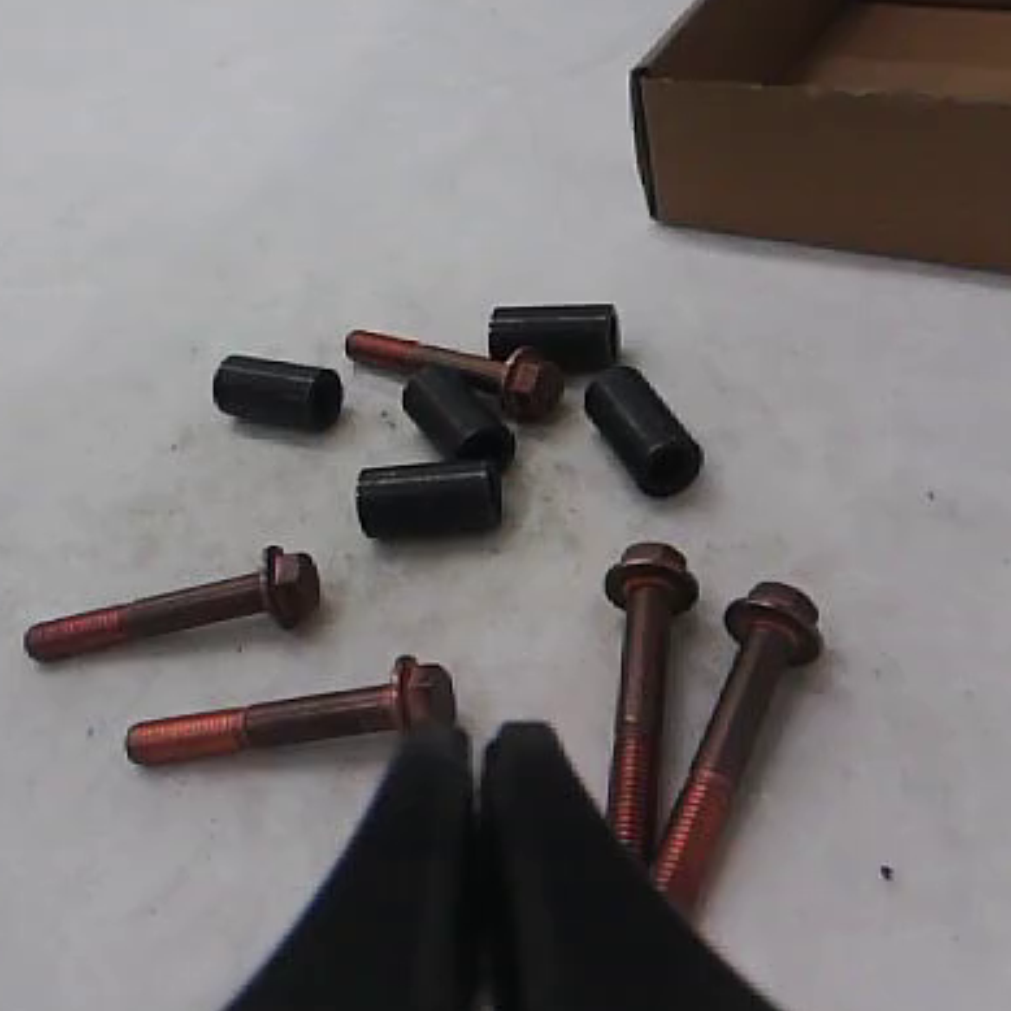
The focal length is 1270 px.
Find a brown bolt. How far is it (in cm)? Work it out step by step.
Location: (284, 591)
Edges: (41, 621), (317, 581)
Apparent size = sqrt((317 - 41)^2 + (621 - 581)^2) = 279 px
True size: about 6.9 cm
Distance = focal length * true size / apparent size = 1270 * 6.9 / 279 = 31.4 cm
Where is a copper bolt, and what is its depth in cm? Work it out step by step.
Location: (417, 697)
Edges: (128, 732), (450, 688)
Apparent size = sqrt((450 - 128)^2 + (732 - 688)^2) = 325 px
True size: about 7.0 cm
Distance = focal length * true size / apparent size = 1270 * 7.0 / 325 = 27.4 cm
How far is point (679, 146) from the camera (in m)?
0.37
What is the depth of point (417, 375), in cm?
33.3
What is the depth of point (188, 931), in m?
0.24
